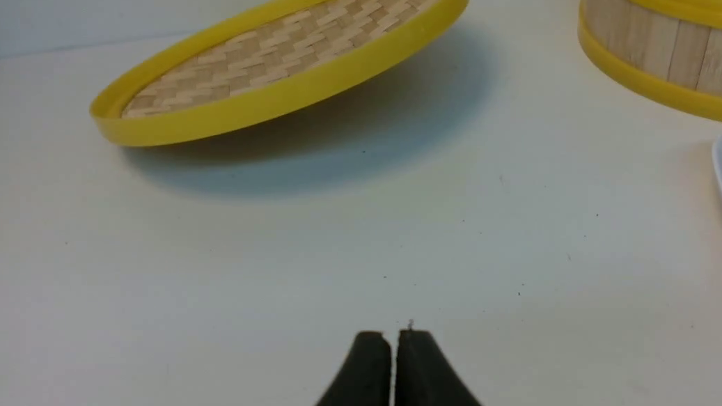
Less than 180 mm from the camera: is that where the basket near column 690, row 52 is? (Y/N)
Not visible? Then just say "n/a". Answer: N
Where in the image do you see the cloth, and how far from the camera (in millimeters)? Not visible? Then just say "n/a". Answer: n/a
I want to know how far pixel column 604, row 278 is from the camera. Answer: 298 mm
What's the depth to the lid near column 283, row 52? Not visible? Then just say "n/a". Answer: 492 mm
